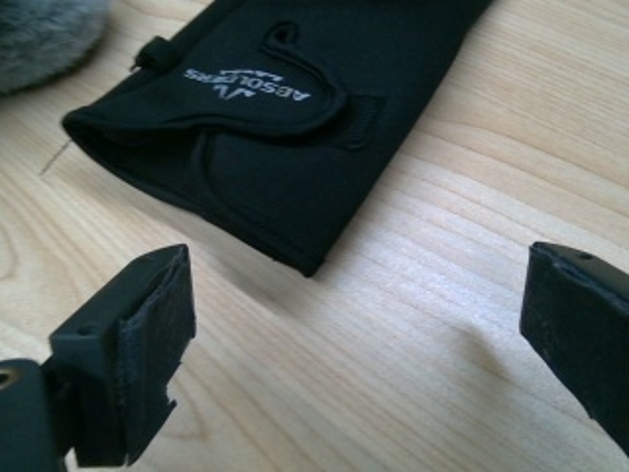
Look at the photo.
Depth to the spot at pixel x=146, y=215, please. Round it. Estimated at 14 centimeters.
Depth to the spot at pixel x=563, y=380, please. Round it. Estimated at 8 centimeters.
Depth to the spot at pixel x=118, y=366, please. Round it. Estimated at 6 centimeters.
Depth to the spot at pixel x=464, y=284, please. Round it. Estimated at 12 centimeters.
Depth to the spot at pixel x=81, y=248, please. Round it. Estimated at 13 centimeters.
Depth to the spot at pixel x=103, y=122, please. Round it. Estimated at 12 centimeters.
